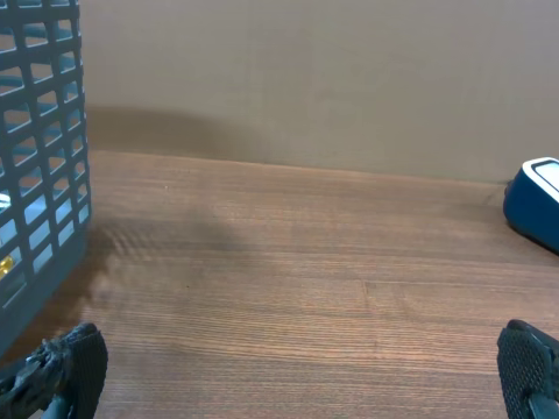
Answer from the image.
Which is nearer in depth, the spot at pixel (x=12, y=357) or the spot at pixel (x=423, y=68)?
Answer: The spot at pixel (x=12, y=357)
